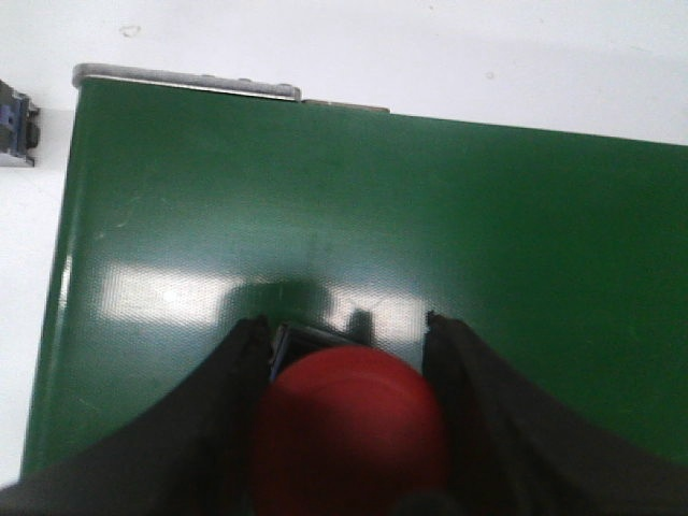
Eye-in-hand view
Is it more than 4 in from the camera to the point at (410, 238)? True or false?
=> True.
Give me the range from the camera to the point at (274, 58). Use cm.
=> It's about 26.4 cm away.
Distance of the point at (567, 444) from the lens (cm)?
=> 7.1 cm from the camera.
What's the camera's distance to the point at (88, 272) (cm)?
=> About 17.7 cm from the camera.
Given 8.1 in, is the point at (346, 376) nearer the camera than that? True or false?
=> True.
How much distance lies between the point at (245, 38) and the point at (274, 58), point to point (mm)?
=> About 18 mm apart.
